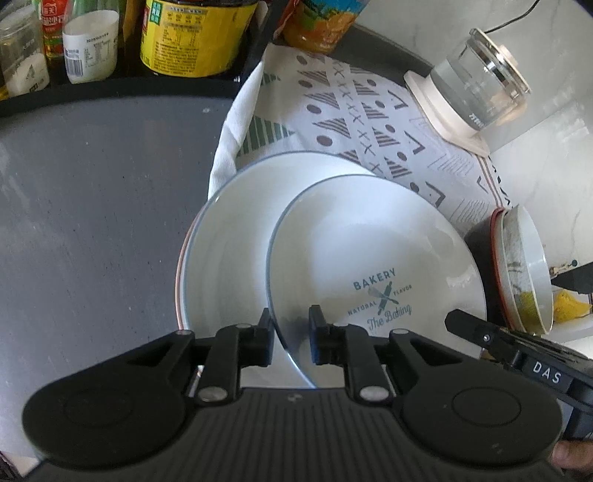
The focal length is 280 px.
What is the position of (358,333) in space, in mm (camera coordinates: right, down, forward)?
(25, 32, 99)

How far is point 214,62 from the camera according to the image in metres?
0.200

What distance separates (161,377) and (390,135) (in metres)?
0.377

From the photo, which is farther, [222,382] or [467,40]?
[467,40]

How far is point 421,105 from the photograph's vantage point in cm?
40.7

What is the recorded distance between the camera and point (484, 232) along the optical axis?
25.0 centimetres

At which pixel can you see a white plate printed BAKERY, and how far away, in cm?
(370, 252), 19.8 cm

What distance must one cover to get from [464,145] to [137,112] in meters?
0.521

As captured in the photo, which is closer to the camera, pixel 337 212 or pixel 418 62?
pixel 337 212

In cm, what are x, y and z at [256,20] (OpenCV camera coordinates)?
(-3.4, -20.7, 18.8)

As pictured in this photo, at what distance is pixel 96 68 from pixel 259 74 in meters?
0.159

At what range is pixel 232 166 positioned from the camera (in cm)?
20.1

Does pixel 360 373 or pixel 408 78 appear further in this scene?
pixel 408 78

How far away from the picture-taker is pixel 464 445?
0.038 m

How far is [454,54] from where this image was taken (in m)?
0.335

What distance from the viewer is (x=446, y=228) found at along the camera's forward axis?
0.661 feet

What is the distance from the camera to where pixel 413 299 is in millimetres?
195

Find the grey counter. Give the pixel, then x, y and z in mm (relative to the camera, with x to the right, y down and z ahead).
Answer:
(92,204), at (-152, -33, 168)
